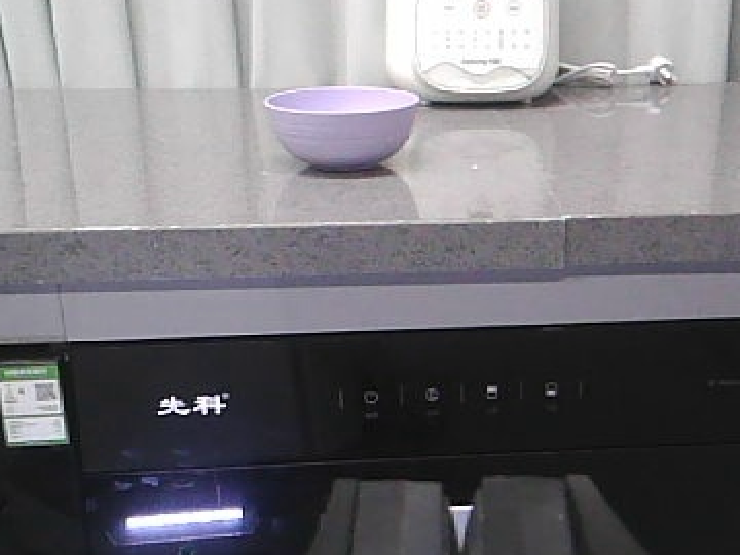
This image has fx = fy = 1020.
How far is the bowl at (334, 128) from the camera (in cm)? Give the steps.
True span ≈ 11.4 cm
Edge pixels: (274, 128), (410, 128)
Span in the image = 410 - 274 = 136 px
Distance = focal length · true span / span in the image = 1020 · 11.4 / 136 = 85.5 cm
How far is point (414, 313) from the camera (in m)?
0.774
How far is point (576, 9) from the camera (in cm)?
133.7
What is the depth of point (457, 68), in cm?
115.1
